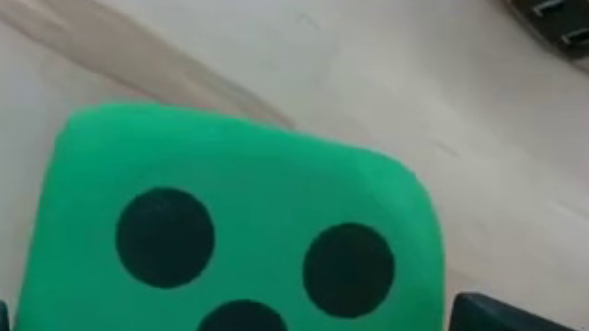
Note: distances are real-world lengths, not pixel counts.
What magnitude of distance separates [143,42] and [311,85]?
5.1 cm

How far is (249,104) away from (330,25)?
0.034m

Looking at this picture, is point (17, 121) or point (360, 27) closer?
point (17, 121)

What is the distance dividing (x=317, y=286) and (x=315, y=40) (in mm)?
102

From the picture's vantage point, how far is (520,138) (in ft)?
0.688

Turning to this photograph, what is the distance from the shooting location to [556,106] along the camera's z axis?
0.213 meters

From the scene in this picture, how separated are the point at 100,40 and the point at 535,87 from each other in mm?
135

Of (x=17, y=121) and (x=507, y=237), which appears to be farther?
(x=507, y=237)

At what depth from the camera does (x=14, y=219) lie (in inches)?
6.57

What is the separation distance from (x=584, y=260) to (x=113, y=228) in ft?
0.558

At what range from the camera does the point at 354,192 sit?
0.112 m

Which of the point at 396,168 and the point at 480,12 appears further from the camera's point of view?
the point at 480,12

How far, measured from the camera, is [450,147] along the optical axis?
20.3 centimetres

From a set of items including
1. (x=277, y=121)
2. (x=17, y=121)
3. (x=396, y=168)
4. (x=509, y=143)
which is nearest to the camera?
(x=396, y=168)

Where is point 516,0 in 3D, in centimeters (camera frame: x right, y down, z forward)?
(6.5, -4.8, 20.3)

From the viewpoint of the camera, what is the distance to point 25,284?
0.097m

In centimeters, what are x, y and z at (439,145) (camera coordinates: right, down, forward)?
(4.4, -0.6, 20.2)

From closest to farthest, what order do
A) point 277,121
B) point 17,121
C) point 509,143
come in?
point 17,121 < point 277,121 < point 509,143

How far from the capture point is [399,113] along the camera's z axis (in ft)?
0.653

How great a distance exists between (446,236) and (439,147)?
28 mm

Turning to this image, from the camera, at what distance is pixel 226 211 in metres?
0.105

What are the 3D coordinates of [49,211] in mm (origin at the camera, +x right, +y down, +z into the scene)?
(-41, 7, 98)

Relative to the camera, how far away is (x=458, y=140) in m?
0.204
